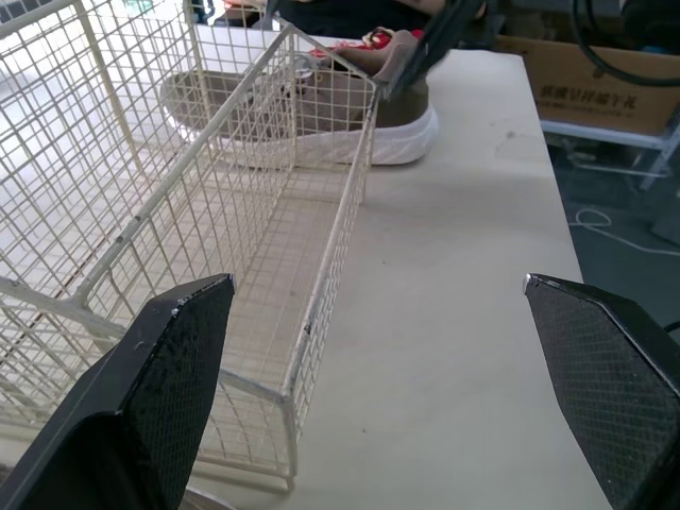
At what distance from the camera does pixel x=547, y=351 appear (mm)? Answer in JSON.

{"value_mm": 90}

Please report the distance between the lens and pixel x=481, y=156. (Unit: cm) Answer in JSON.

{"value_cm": 43.9}

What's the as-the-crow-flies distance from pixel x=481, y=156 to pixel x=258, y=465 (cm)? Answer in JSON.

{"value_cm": 36.3}

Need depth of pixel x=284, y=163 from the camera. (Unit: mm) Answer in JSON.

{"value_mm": 392}

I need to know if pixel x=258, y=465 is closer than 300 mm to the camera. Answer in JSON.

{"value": true}

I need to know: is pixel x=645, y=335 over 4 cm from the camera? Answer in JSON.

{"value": true}

